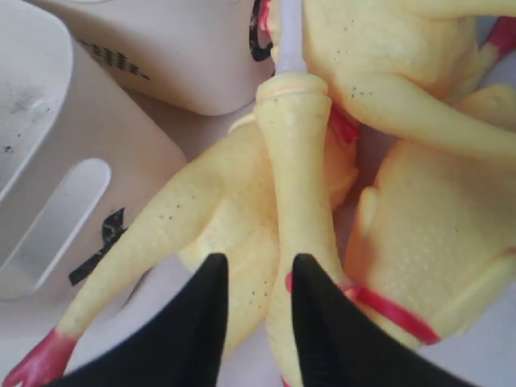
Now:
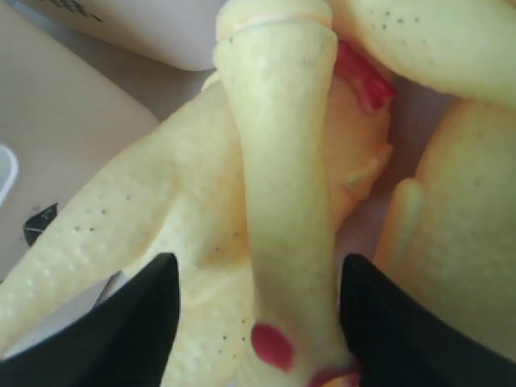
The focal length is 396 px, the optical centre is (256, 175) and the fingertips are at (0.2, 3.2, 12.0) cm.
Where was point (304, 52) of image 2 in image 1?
[317, 110]
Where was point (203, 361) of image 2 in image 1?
[239, 310]
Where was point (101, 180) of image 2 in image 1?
[174, 186]
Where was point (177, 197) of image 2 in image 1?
[223, 198]
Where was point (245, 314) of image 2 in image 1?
[267, 277]
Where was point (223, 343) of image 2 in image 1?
[252, 297]
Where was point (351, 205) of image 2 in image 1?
[333, 208]
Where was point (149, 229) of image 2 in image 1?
[205, 219]
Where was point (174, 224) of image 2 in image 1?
[221, 216]
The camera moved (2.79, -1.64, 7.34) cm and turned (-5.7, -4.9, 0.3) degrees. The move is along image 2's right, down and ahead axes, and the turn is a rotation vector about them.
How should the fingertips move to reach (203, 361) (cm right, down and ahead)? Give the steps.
Match in image 1: (239, 310)
Lens distortion: small
Corrected for the turn = (239, 310) rotated by (5.7, 4.9, -0.3) degrees = (274, 267)
Parallax in y = 267 − 361 = -94 px
Pixels from centre = 267 − 175 = 92 px
Depth = (focal length × move down − pixels from centre × move ahead) ÷ parallax = (396 × (-1.64) − 92 × 7.34) ÷ (-94) = (-649.44 − 675.28) ÷ (-94) = -1324.72 ÷ (-94) = 14.1 cm
Right of the camera = (x − centre x) × depth ÷ focal length = (203 − 256) × 14.1 ÷ 396 = -1.9 cm
Down from the camera = (y − centre y) × depth ÷ focal length = (361 − 175) × 14.1 ÷ 396 = 6.6 cm
Offset = (right, down, depth) − fingertips = (-1.9, 6.6, 14.1) − (0.2, 3.2, 12.0) = (-2.1, 3.4, 2.1) cm
If I closed now, would that point be between the fingertips? no
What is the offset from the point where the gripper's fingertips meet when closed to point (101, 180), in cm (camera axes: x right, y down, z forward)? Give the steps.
Match in image 1: (174, 186)
Lens distortion: small
Corrected for the turn = (174, 186) rotated by (5.7, 4.9, -0.3) degrees = (209, 147)
Parallax in x = 209 − 101 = 108 px
Pixels from centre = 209 − 256 = -47 px
Depth = (focal length × move right − pixels from centre × move ahead) ÷ parallax = (396 × 2.79 − (-47) × 7.34) ÷ 108 = (1104.84 − (-344.98)) ÷ 108 = 1449.82 ÷ 108 = 13.4 cm
Right of the camera = (x − centre x) × depth ÷ focal length = (101 − 256) × 13.4 ÷ 396 = -5.2 cm
Down from the camera = (y − centre y) × depth ÷ focal length = (180 − 175) × 13.4 ÷ 396 = 0.2 cm
Offset = (right, down, depth) − fingertips = (-5.2, 0.2, 13.4) − (0.2, 3.2, 12.0) = (-5.4, -3.0, 1.4) cm
If I closed now, would that point be between the fingertips? no
